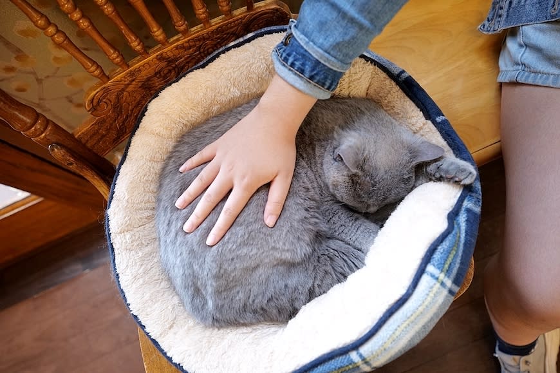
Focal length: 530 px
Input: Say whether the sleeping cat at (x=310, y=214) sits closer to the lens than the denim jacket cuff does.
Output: No.
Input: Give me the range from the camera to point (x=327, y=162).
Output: About 78.0 cm.
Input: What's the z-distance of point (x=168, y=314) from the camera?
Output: About 72.7 cm.
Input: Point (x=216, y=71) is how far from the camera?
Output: About 77.3 cm.
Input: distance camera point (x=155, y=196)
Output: About 79.3 cm.
